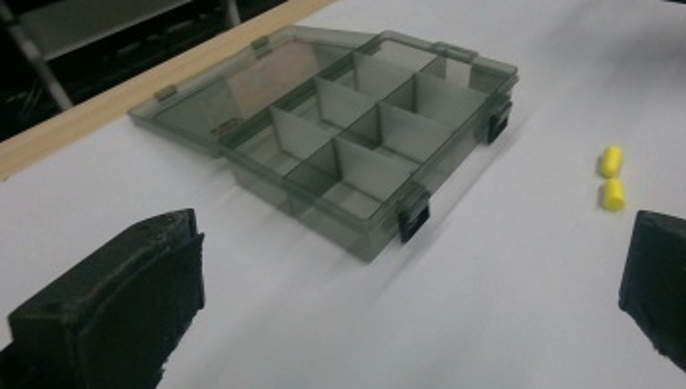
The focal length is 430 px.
**Question:** Give me the range from the camera to the spot at x=677, y=16. Reply in plain English.
**Answer:** The spot at x=677, y=16 sits about 0.449 metres away.

**Question:** Give me the range from the camera to the spot at x=435, y=306. Reply in plain English.
**Answer:** The spot at x=435, y=306 sits about 0.244 metres away.

**Question:** Give me the range from the camera to the spot at x=197, y=26. Reply in plain English.
**Answer:** The spot at x=197, y=26 sits about 2.192 metres away.

**Question:** Give me the range from the camera to the spot at x=30, y=292. Reply in plain English.
**Answer:** The spot at x=30, y=292 sits about 0.279 metres away.

